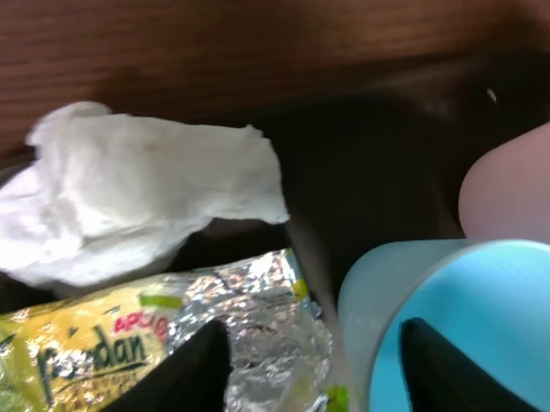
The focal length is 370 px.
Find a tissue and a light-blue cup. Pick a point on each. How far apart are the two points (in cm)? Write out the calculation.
Tissue: at (131, 181), depth ≈ 12.9 cm
Light-blue cup: at (517, 302), depth ≈ 12.6 cm
Difference across the image ≈ 13.9 cm
Depth difference = 12.9 - 12.6 = 0.3 cm
Total distance = sqrt(difference across the image^2 + depth difference^2) = sqrt(13.9^2 + 0.3^2) = 13.9 cm
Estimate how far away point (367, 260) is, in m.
0.16
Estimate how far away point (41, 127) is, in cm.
11.6
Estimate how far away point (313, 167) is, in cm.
17.1
